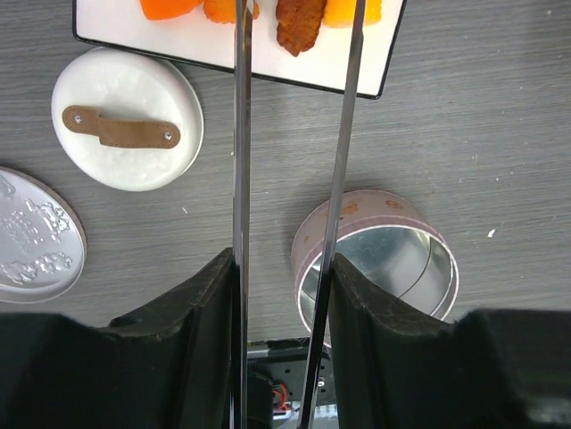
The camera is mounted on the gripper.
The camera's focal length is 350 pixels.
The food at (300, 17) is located 167 mm from the end effector's fingertips.
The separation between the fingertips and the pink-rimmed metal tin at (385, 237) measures 211 mm.
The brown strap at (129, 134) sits 161 mm from the gripper's fingertips.
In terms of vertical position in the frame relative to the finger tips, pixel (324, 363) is further down.
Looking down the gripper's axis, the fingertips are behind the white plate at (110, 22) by 160 mm.
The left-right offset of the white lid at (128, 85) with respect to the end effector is 109 mm left.
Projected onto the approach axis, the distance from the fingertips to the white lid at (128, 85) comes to 142 mm.
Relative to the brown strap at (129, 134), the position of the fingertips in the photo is lower.
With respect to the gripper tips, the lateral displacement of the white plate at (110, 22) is 114 mm left.
